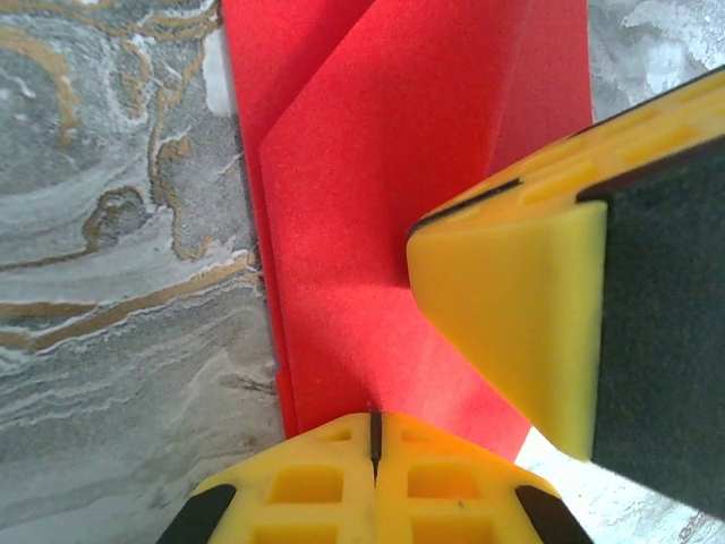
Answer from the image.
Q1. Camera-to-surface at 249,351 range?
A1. 3.1 inches.

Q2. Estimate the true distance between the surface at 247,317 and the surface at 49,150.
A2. 1.5 inches.

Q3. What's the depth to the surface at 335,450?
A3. 2.9 inches.

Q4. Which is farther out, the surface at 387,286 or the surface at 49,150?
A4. The surface at 387,286.

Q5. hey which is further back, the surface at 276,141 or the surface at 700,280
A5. The surface at 276,141.

